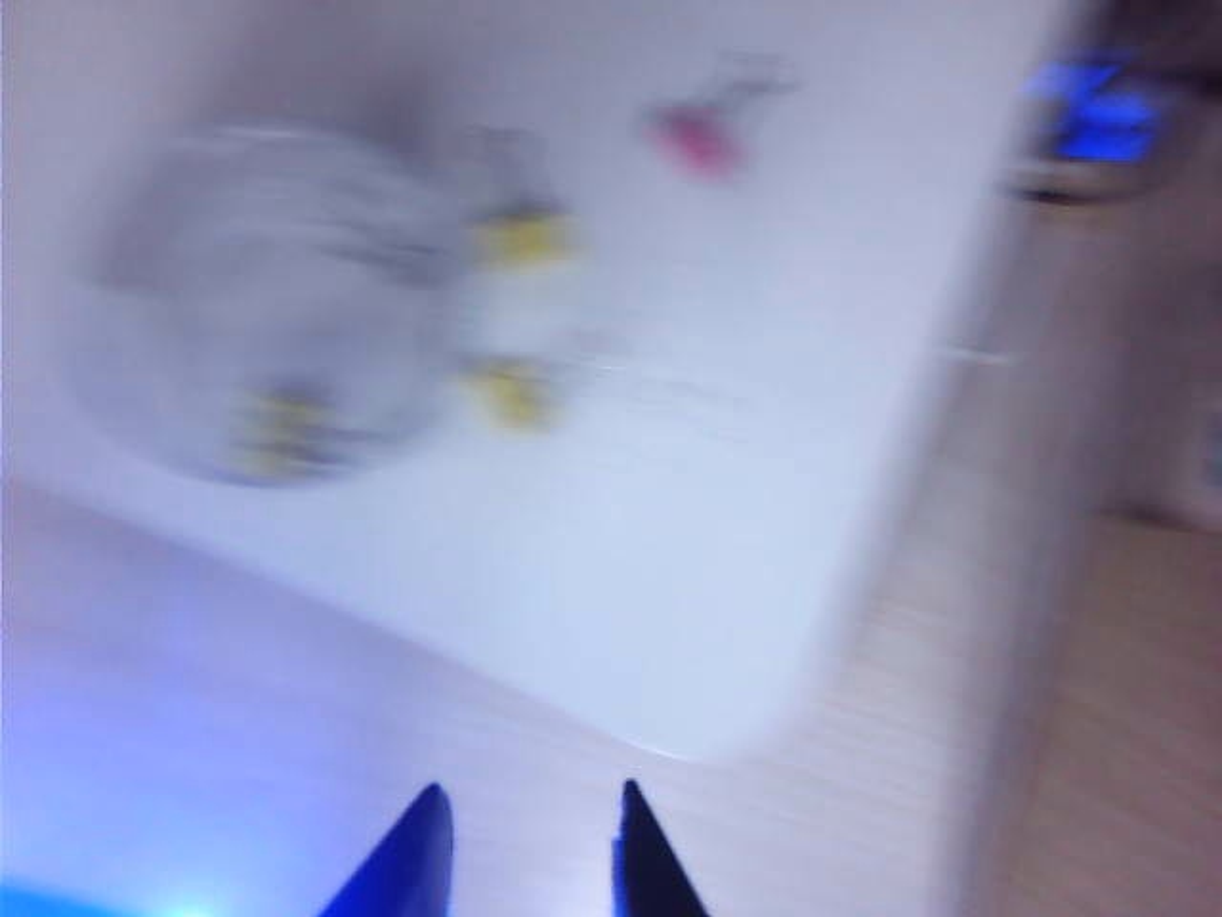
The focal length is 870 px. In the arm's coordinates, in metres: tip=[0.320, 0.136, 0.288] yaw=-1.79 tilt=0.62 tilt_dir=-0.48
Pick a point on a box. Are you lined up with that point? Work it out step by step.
Box: at (270, 308)
Where the gripper would land if lowered vertically: (496, 590)
Gap right in the picture ≈ -0.076 m
Gap up in the picture ≈ 0.094 m
Picture right, in the arm's axes = (cos(yaw), sin(yaw)) = (cos(-1.79), sin(-1.79)) = (-0.217, -0.976)
Picture up, in the arm's axes = (-sin(yaw), cos(yaw)) = (0.976, -0.217)
Move = gap right × picture right + gap up × picture up = -0.076 × (-0.217, -0.976) + 0.094 × (0.976, -0.217) = (0.108, 0.054) m
Goal = tip + move = (0.320, 0.136) + (0.108, 0.054) = (0.428, 0.190) m
Length of the move = √(0.108² + 0.054²) = 0.121 m
Lined up (within 0.02 m)? 0.121 ≥ 0.02, so no
